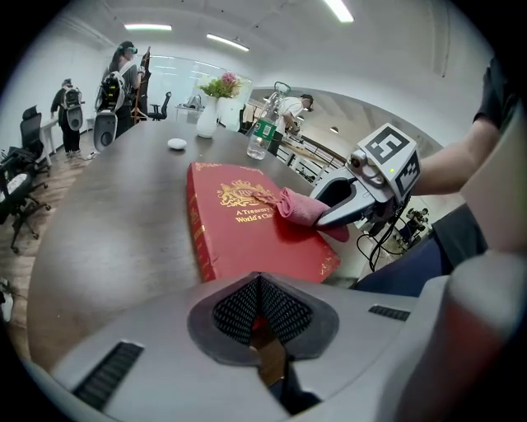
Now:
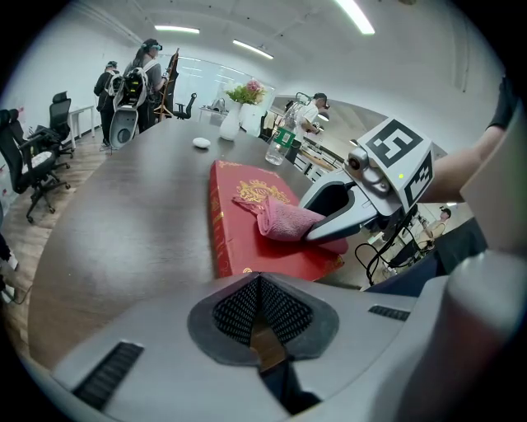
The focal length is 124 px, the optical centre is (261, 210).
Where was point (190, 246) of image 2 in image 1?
[174, 266]
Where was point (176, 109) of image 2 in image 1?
[151, 110]
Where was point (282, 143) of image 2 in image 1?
[263, 135]
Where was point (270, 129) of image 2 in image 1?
[250, 123]
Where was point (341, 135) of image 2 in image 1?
[321, 123]
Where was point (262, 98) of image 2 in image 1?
[238, 90]
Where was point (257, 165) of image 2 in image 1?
[238, 162]
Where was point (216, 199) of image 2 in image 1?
[195, 210]
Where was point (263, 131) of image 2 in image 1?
[243, 125]
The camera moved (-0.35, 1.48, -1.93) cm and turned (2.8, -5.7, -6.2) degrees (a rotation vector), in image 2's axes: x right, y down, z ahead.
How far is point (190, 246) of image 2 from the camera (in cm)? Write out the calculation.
Same point in image 1: (174, 266)
Lens distortion: too large to triangulate
Depth: about 15.1 cm
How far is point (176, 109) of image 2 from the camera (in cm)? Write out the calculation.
Same point in image 1: (151, 110)
Lens distortion: too large to triangulate
Depth: about 277.1 cm
